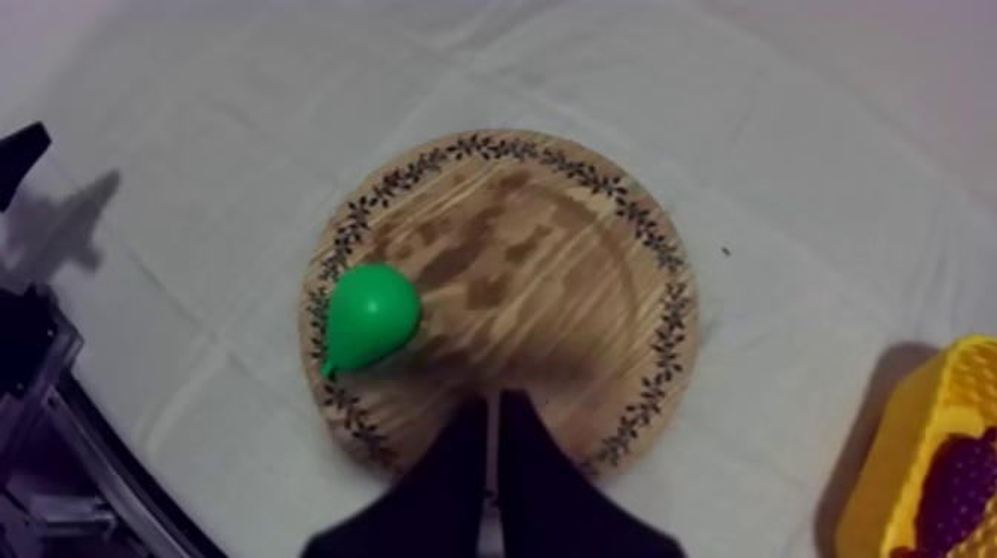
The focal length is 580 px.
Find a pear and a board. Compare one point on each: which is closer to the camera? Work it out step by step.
Pear: at (368, 315), depth: about 39.0 cm
Board: at (564, 267), depth: about 45.1 cm
Depths: 39.0 < 45.1
Closer: pear
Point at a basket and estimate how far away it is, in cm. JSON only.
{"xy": [890, 477], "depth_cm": 32.5}
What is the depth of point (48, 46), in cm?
56.4
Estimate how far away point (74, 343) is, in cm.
42.8
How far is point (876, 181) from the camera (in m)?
0.480
